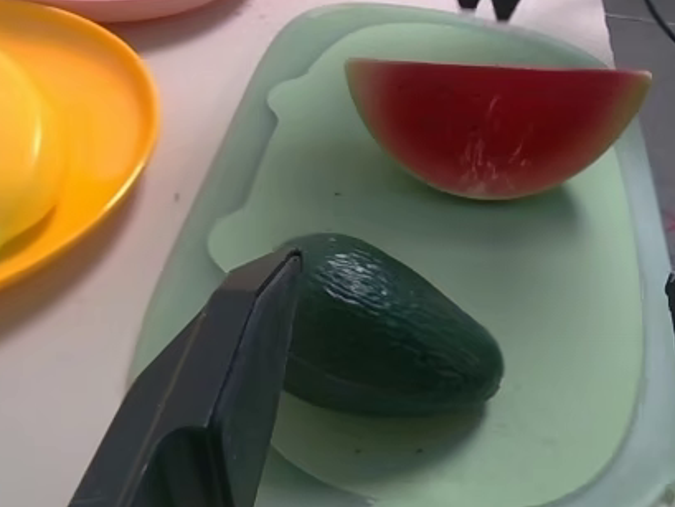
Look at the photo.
What is the real-world size of the watermelon wedge at its longest? Give it in millimeters. No need to be exact. Return JSON. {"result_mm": 112}
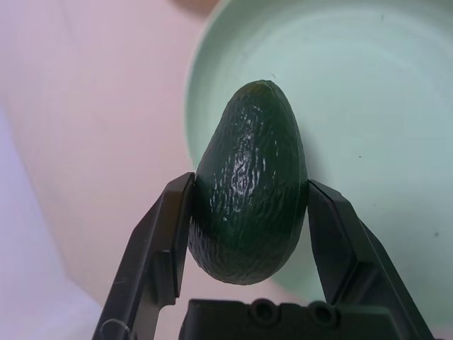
What is the real-world size of the avocado at its longest? Give it in millimeters. No need to be exact. Return JSON. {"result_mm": 86}
